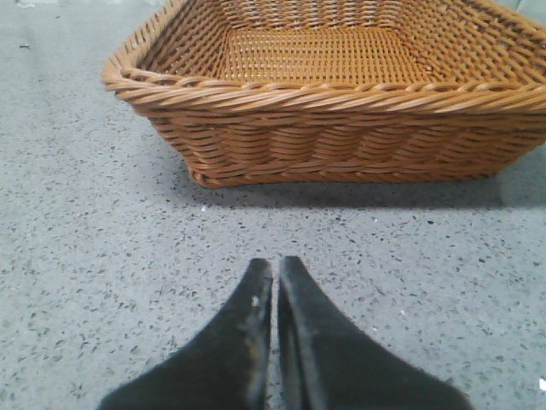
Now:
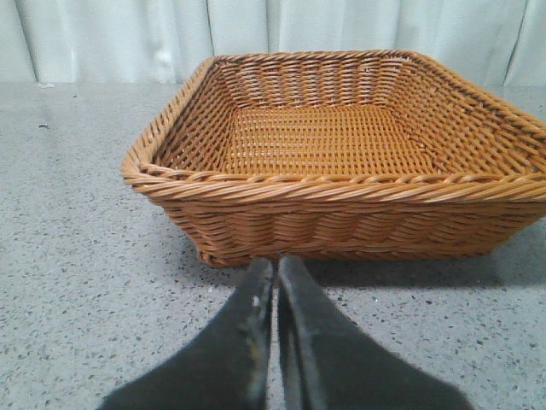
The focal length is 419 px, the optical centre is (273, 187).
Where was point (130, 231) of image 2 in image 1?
[119, 152]
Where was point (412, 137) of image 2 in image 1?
[419, 60]
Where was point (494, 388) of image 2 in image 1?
[495, 303]
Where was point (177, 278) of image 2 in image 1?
[169, 197]
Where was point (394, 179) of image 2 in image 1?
[403, 88]
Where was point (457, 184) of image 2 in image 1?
[471, 92]
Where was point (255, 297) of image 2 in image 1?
on the gripper
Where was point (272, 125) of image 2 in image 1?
[269, 47]
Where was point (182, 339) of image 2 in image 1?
[174, 255]
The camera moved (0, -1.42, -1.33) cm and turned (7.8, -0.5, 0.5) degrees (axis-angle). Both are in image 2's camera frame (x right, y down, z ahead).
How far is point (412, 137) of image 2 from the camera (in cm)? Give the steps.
In image 1: (419, 60)
Lens distortion: small
With the camera's turn undone = (419, 60) rotated by (-7.8, 0.5, -0.5) degrees = (418, 119)
Parallax in y = 119 - 137 = -18 px
Pixels from centre = 119 - 187 = -68 px
Depth = (focal length * move down - pixels from centre * move ahead) / parallax = (419 * (-1.42) - (-68) * (-1.33)) / (-18) = (-594.98 - 90.44) / (-18) = -685.42 / (-18) = 38.1 cm
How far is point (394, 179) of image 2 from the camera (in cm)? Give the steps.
In image 1: (403, 88)
Lens distortion: small
With the camera's turn undone = (403, 88) rotated by (-7.8, 0.5, -0.5) degrees = (403, 145)
Parallax in y = 145 - 179 = -34 px
Pixels from centre = 145 - 187 = -42 px
Depth = (focal length * move down - pixels from centre * move ahead) / parallax = (419 * (-1.42) - (-42) * (-1.33)) / (-34) = (-594.98 - 55.86) / (-34) = -650.84 / (-34) = 19.1 cm
